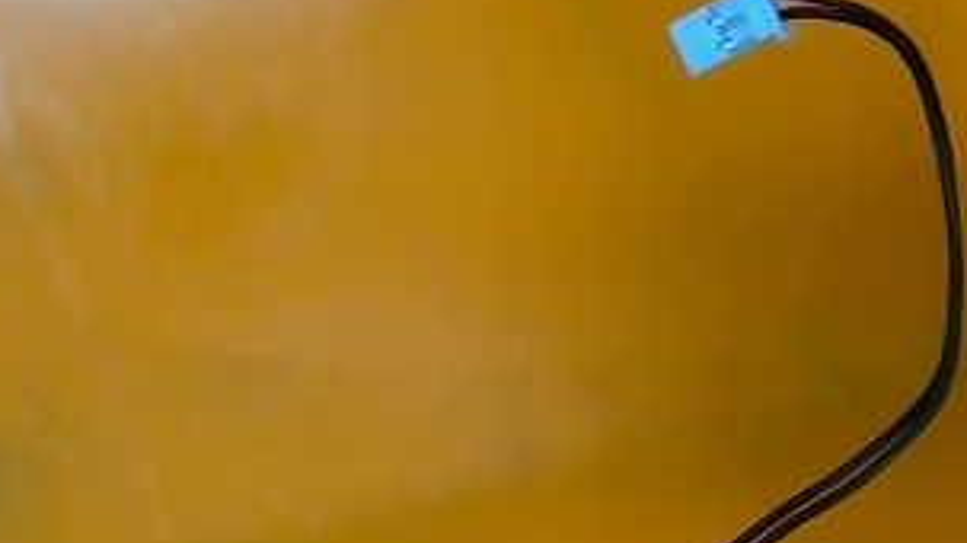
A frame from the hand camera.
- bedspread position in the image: not visible
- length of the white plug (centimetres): 1.8
